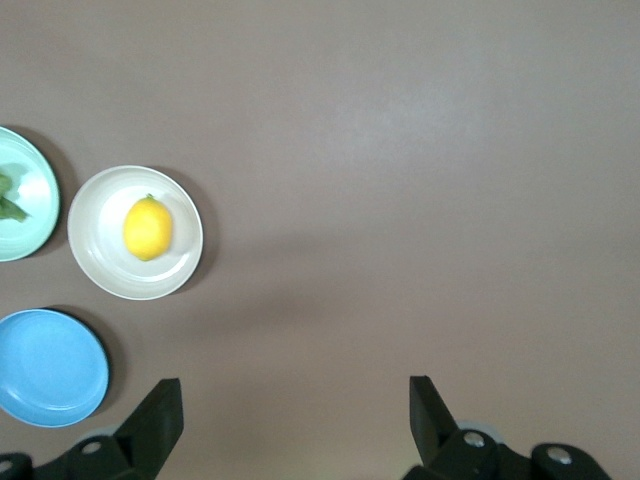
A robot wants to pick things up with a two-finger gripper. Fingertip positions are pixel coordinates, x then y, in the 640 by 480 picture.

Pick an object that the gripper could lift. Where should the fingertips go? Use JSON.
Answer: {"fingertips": [[122, 221], [178, 236]]}

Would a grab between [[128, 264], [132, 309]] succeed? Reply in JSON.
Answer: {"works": true}

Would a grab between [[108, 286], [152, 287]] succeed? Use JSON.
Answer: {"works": false, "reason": "too_narrow"}

